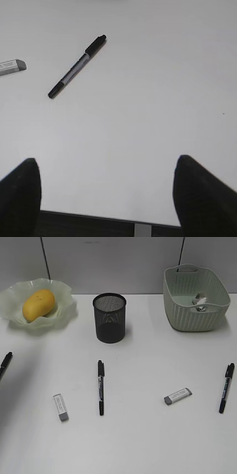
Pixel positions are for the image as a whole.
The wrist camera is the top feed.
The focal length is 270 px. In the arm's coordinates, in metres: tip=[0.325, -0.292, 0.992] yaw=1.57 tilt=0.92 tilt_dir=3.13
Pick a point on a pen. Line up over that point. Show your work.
Pen: at (76, 67)
Where the gripper would land: (104, 233)
Gap right in the picture ≈ -0.038 m
Gap up in the picture ≈ 0.226 m
Picture right, in the arm's axes = (cos(yaw), sin(yaw)) = (cos(1.57), sin(1.57)) = (0.001, 1.000)
Picture up, in the arm's axes = (-sin(yaw), cos(yaw)) = (-1.000, 0.001)
Move = gap right × picture right + gap up × picture up = -0.038 × (0.001, 1.000) + 0.226 × (-1.000, 0.001) = (-0.226, -0.038) m
New position = tip + move = (0.325, -0.292) + (-0.226, -0.038) = (0.099, -0.330) m
Distance to move = √((-0.226)² + (-0.038)²) = 0.229 m
Lined up to begin with (within 0.02 m)? 0.229 ≥ 0.02, so no
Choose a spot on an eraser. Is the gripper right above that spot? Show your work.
Eraser: at (1, 68)
Where the gripper would land: (104, 233)
Gap right in the picture ≈ -0.144 m
Gap up in the picture ≈ 0.219 m
Picture right, in the arm's axes = (cos(yaw), sin(yaw)) = (cos(1.57), sin(1.57)) = (0.001, 1.000)
Picture up, in the arm's axes = (-sin(yaw), cos(yaw)) = (-1.000, 0.001)
Move = gap right × picture right + gap up × picture up = -0.144 × (0.001, 1.000) + 0.219 × (-1.000, 0.001) = (-0.219, -0.144) m
New position = tip + move = (0.325, -0.292) + (-0.219, -0.144) = (0.106, -0.436) m
Distance to move = √((-0.219)² + (-0.144)²) = 0.262 m
Lined up (within 0.02 m)? 0.262 ≥ 0.02, so no
